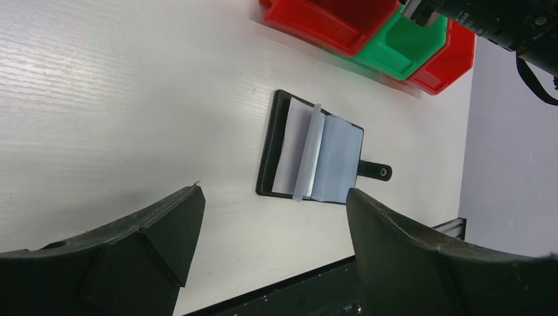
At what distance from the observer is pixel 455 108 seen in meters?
0.618

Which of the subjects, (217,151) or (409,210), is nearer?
(217,151)

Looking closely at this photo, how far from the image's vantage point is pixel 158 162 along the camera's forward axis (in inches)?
8.12

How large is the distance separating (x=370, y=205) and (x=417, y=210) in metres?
0.477

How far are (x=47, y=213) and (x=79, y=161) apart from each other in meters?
0.034

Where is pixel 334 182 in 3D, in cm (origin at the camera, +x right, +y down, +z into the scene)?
(6.0, 2.5, 33.4)

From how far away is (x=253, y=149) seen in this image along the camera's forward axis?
0.861 ft

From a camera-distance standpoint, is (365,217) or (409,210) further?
(409,210)

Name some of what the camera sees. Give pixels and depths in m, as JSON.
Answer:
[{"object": "card holder", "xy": [309, 158], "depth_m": 0.300}]

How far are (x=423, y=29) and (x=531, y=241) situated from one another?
58.3 centimetres

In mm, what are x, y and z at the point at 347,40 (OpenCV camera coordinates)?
(64, -120, 283)

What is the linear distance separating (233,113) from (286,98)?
61mm

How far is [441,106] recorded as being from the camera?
56.2cm

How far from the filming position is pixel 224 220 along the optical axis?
0.817 ft

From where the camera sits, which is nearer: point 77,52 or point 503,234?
point 77,52

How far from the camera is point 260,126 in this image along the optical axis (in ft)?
0.871

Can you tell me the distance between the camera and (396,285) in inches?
3.20

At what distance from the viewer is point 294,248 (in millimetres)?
313
